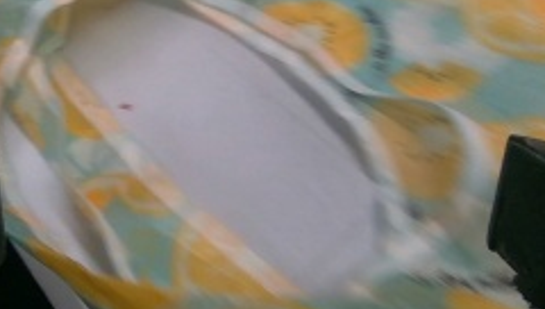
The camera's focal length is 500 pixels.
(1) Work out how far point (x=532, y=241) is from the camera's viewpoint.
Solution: approximately 9.2 cm
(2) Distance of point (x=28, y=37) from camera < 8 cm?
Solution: no
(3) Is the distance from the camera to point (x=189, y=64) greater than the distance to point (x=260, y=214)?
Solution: yes
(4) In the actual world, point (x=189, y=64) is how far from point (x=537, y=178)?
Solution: approximately 15.1 cm
